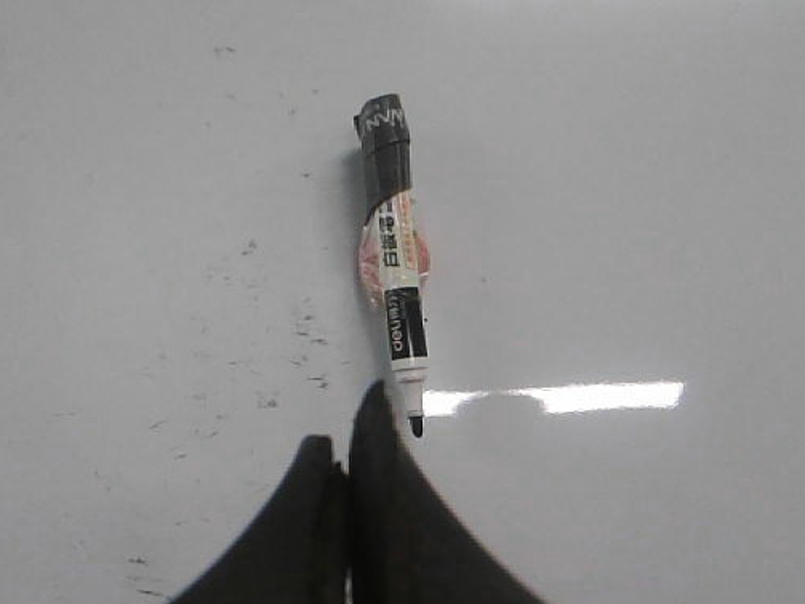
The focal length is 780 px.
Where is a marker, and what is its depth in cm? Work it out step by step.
Position in the image: (389, 268)
Edge pixels: (388, 95), (398, 380)
Size in the image = √((398 − 388)² + (380 − 95)²) = 285 px
Actual size ≈ 11.6 cm
Distance = focal length × actual size ÷ size in the image = 780 × 11.6 ÷ 285 = 31.7 cm
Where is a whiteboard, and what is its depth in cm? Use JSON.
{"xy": [52, 202], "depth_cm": 34.3}
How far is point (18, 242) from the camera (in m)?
0.340
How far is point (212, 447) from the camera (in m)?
0.326
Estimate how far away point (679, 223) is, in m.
0.340
